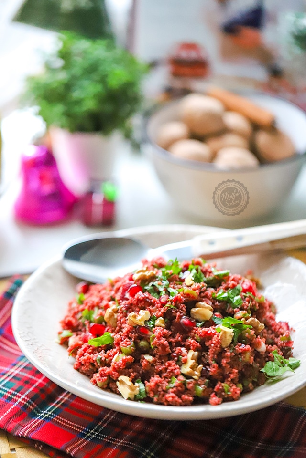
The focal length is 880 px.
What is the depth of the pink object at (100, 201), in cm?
91.5
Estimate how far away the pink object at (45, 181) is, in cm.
91.9
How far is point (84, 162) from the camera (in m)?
0.943
